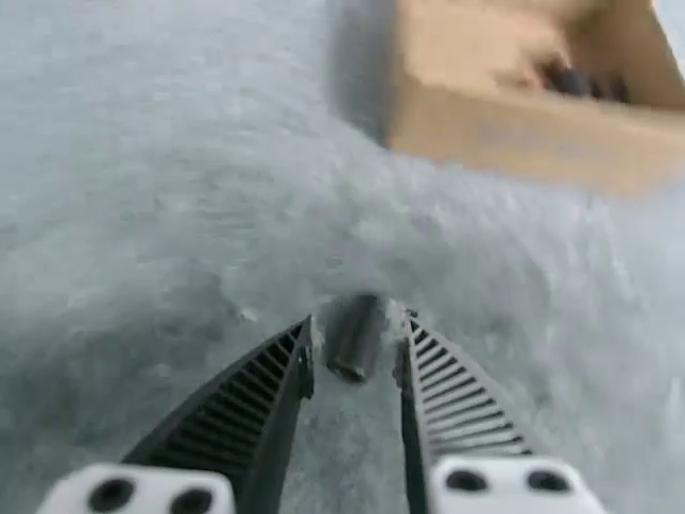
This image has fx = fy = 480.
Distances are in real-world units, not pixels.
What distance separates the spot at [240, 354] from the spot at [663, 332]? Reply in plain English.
I'd say 8 in.

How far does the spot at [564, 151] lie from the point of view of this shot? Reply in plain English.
10 in or so.

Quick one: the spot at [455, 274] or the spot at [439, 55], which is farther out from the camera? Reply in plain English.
The spot at [439, 55] lies farther out.

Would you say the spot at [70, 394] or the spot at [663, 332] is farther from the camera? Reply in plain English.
I think the spot at [663, 332].

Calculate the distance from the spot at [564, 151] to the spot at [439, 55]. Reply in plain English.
Best guess: 4 in.

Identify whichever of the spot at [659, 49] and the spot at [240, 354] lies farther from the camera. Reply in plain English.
The spot at [659, 49], it's more distant.

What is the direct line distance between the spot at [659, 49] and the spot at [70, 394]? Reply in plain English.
I'd say 14 in.

